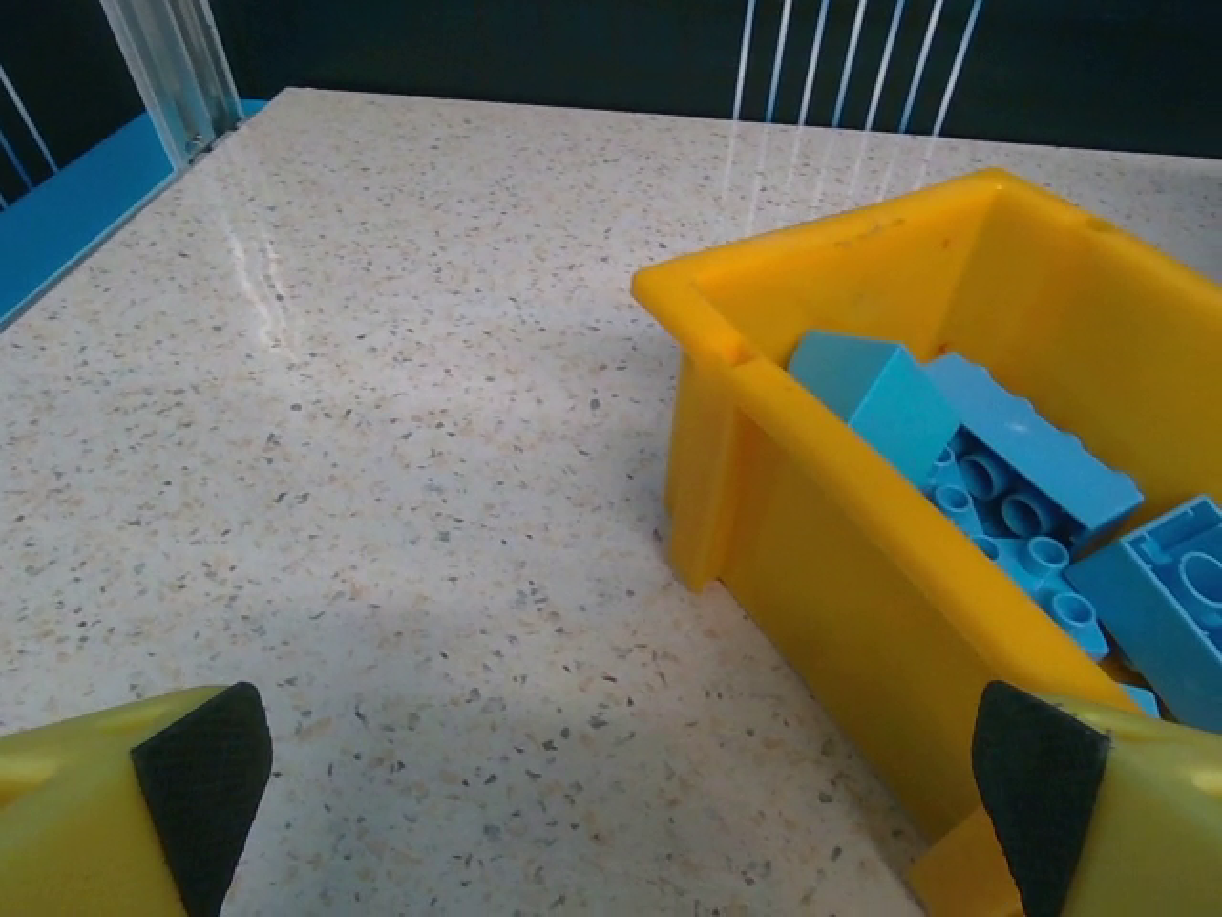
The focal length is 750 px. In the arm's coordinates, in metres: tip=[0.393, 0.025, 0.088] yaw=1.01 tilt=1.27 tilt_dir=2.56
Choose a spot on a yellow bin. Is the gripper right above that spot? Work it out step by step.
Yellow bin: pixel (821, 554)
Going straight down, the gripper lands at: (605, 904)
Offset right in the picture ~ 0.042 m
Offset up in the picture ~ 0.051 m
Picture right, in the arm's axes = (cos(yaw), sin(yaw)) = (cos(1.01), sin(1.01)) = (0.532, 0.847)
Picture up, in the arm's axes = (-sin(yaw), cos(yaw)) = (-0.847, 0.532)
Move = offset right * picture right + offset up * picture up = 0.042 * (0.532, 0.847) + 0.051 * (-0.847, 0.532) = (-0.021, 0.063) m
New position = tip + move = (0.393, 0.025) + (-0.021, 0.063) = (0.372, 0.088) m
Distance to move = sqrt((-0.021)**2 + 0.063**2) = 0.066 m
Lined up (within 0.02 m)? 0.066 >= 0.02, so no
